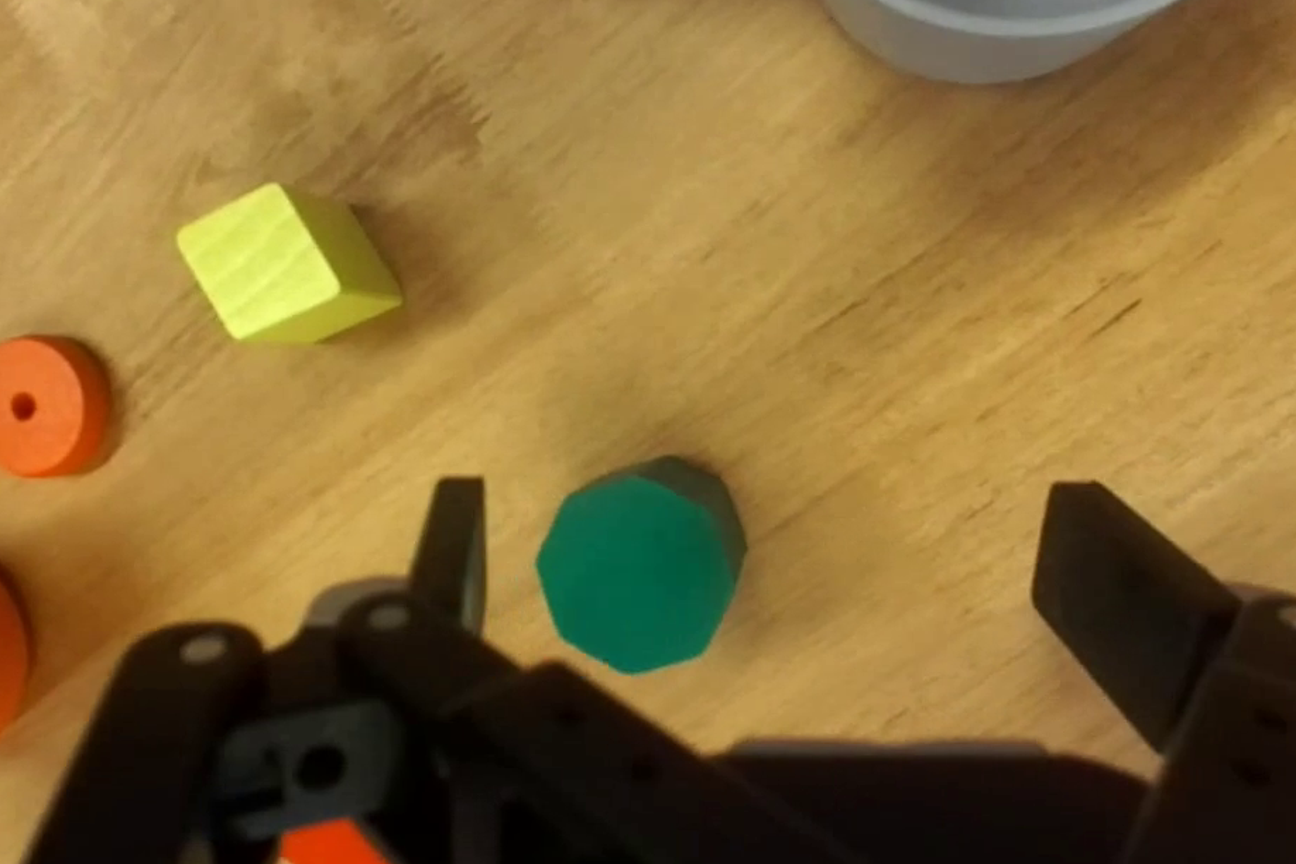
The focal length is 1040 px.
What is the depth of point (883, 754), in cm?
9.7
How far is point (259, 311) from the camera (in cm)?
22.2
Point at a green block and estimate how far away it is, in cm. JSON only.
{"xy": [636, 573], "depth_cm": 19.8}
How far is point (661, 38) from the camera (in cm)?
23.2
